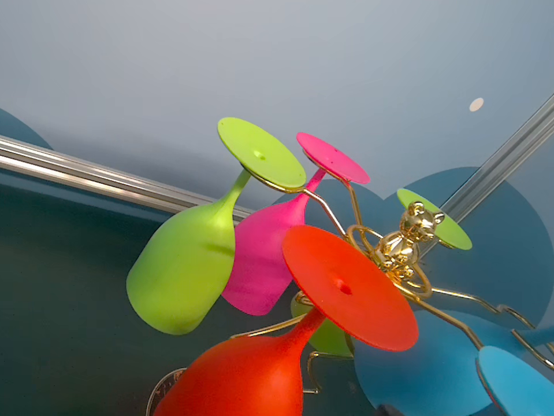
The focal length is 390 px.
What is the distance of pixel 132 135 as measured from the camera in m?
0.567

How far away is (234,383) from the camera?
0.228 m

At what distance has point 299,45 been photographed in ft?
1.946

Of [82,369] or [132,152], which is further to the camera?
[132,152]

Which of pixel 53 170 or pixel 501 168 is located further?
pixel 501 168

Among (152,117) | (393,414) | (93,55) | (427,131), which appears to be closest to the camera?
(393,414)

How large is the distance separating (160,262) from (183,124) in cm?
33.8

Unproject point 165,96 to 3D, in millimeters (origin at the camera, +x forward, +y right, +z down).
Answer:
(552, -167, -151)

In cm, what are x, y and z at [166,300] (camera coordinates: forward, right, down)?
(30.6, -9.1, 7.1)

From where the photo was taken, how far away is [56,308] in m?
0.409

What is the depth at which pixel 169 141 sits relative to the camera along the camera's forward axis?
600 mm

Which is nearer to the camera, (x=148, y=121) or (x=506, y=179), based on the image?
(x=148, y=121)

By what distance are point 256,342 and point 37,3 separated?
0.443 metres

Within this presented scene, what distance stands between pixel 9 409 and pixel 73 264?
0.612 feet

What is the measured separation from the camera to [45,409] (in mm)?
334

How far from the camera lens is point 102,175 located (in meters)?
0.536

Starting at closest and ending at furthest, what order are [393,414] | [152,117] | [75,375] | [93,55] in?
[393,414]
[75,375]
[93,55]
[152,117]

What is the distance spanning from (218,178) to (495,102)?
516mm

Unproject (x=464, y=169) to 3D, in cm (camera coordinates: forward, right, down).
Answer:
(93.3, 36.0, -7.4)

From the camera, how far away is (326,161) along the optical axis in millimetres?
357

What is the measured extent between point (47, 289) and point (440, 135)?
2.405 ft

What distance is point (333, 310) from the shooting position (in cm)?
18.3

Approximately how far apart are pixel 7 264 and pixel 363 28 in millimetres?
575
